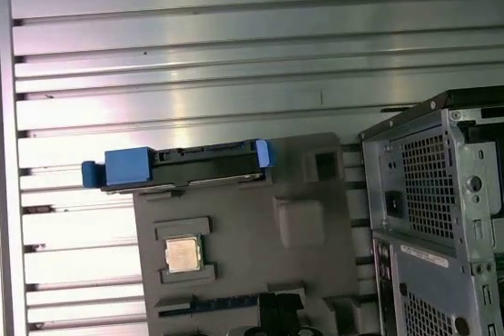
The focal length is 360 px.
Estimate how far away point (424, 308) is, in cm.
26.9
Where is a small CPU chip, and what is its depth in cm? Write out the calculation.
Location: (182, 249)
Opposite edges: (165, 255), (200, 252)
Apparent size = √((200 − 165)² + (255 − 252)²) = 35 px
Physical size ≈ 3.5 cm
Distance = focal length × physical size ÷ apparent size = 360 × 3.5 ÷ 35 = 36.0 cm
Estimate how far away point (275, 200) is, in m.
0.365
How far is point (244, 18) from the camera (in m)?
0.388
